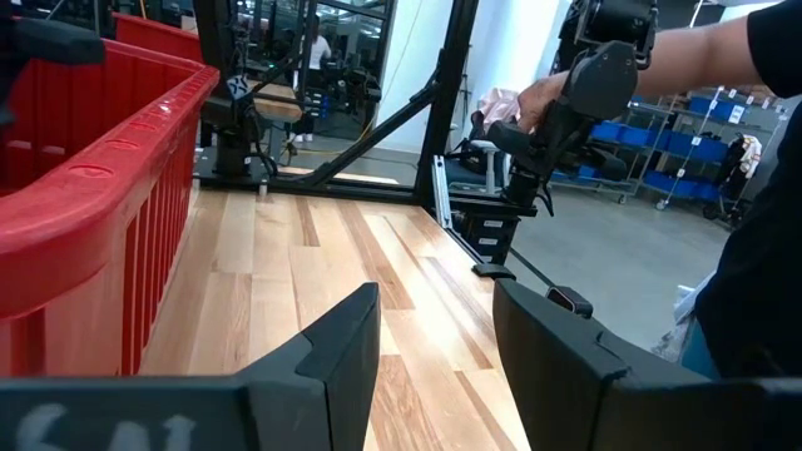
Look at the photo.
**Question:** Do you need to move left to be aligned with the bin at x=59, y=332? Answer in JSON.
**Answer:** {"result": true}

